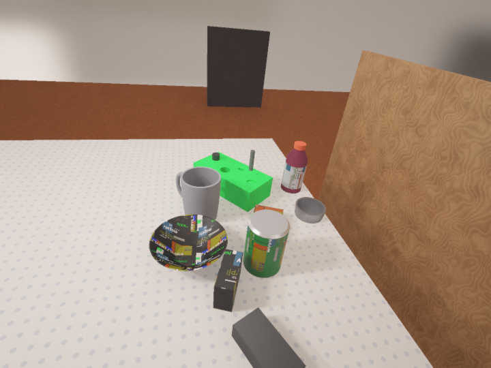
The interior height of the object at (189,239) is 4 cm.
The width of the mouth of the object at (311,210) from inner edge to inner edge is 7 cm.
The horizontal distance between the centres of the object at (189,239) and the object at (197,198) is 12 cm.
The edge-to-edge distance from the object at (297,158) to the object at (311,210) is 5 cm.
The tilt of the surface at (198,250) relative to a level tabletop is 1 degree.
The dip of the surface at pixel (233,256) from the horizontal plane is 0 degrees.
